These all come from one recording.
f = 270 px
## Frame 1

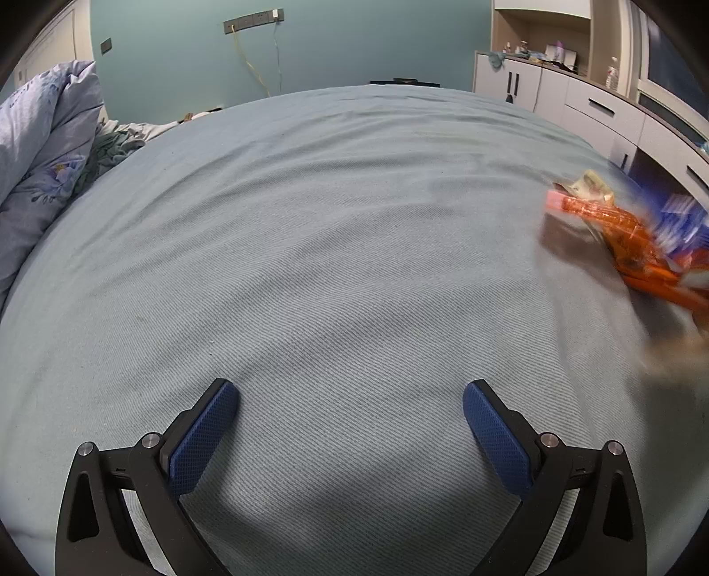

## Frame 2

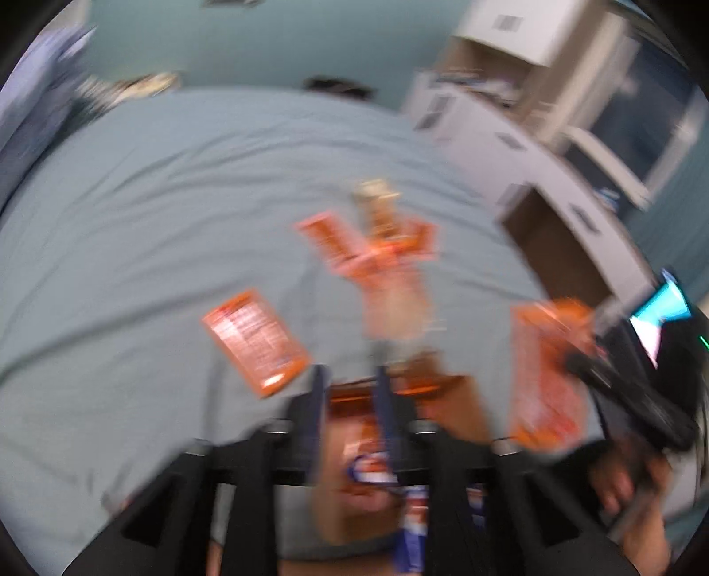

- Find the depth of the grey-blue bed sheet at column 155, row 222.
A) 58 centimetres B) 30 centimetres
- B
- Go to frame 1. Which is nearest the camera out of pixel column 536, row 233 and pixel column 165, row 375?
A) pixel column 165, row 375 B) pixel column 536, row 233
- A
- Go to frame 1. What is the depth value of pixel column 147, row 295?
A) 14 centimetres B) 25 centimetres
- A
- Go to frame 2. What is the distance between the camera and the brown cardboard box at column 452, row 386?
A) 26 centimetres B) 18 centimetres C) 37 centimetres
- A
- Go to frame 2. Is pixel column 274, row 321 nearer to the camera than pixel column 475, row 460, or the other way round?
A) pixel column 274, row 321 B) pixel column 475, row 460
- B
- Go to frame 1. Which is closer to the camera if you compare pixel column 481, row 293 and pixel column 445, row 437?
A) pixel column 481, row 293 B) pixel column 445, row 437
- B
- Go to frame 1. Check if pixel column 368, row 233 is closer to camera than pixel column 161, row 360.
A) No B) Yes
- A
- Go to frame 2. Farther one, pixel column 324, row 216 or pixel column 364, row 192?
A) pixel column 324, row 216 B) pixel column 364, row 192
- B
